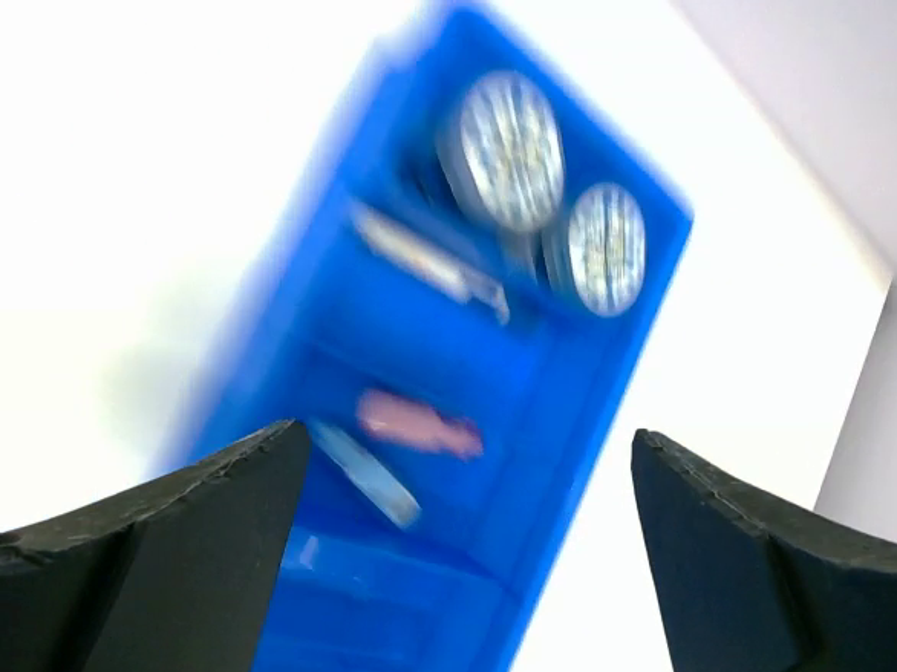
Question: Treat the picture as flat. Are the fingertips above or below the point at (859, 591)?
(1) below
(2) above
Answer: 2

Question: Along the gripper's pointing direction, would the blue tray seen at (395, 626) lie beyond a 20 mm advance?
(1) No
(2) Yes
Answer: 2

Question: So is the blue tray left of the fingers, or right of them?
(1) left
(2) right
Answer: 1

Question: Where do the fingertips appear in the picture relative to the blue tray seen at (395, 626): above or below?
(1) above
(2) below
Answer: 1

